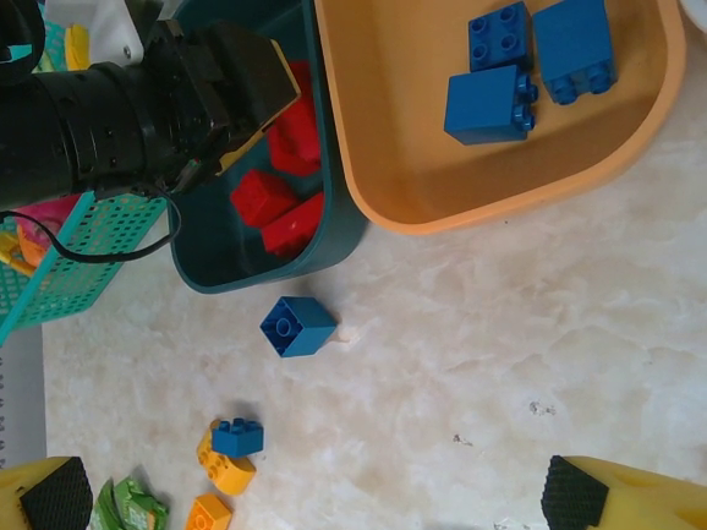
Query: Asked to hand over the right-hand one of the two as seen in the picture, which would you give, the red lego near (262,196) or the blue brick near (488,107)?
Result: the blue brick
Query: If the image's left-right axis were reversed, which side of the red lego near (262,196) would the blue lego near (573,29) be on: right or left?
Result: left
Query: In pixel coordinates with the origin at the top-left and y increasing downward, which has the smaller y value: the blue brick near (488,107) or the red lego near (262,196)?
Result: the blue brick
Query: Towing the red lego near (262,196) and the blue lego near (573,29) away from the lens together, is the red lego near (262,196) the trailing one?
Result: no
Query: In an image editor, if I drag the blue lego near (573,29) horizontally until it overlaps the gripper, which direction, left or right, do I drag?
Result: left
